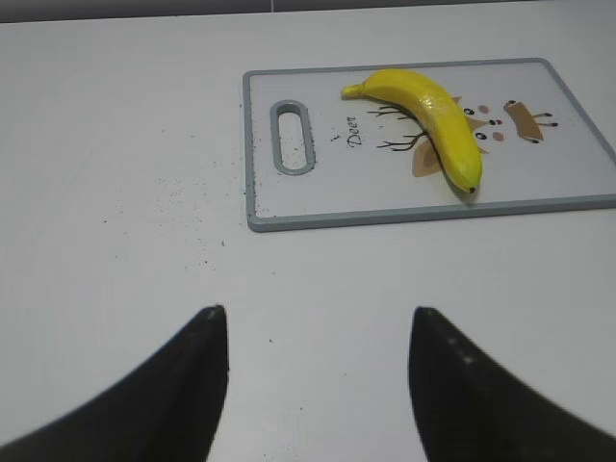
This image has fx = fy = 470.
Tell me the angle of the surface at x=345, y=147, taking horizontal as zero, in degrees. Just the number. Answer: 1
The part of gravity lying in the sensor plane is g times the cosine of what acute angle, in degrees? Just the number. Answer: 53
